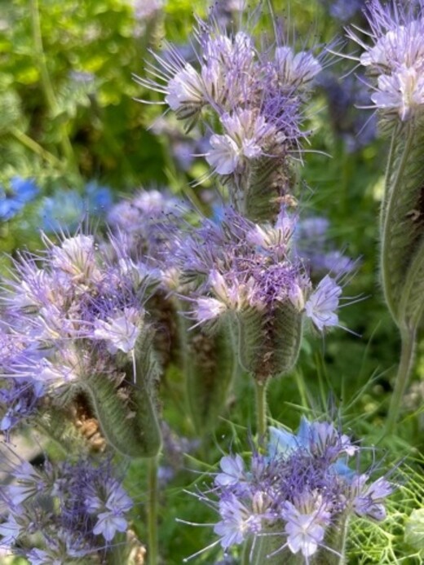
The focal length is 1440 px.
Depth-wise, of the blue flower in background at (74,207) and the clump of flowers at (241,110), the nearer is the clump of flowers.
Of point (8,117) and the purple flower at (293,491), the one with the larger depth is point (8,117).
The vector from the blue flower in background at (74,207) to the purple flower at (293,491) has a length of 0.219 m.
Along the camera's viewing axis, point (234,96) is 0.373 m out.
The direct distance between the clump of flowers at (241,110) and point (234,96) works out to 0.005 m.
The range from the camera to point (338,442) is 0.360 m.
Relative to the camera, point (292,108) sits at a depth of 0.377 m.
